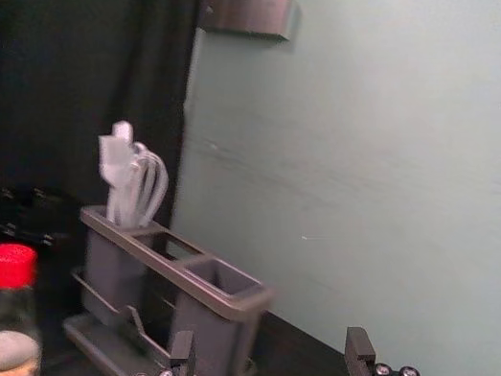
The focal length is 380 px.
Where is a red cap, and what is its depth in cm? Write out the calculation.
Pixel: (10, 263)
Edges: (10, 244), (10, 288)
Span in the image = 288 − 244 = 44 px
Real span ≈ 3.3 cm
Depth = focal length × real span / span in the image = 380 × 3.3 / 44 = 28.5 cm
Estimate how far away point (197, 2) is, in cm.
96.4
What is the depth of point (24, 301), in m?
0.280
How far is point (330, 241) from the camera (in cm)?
86.9
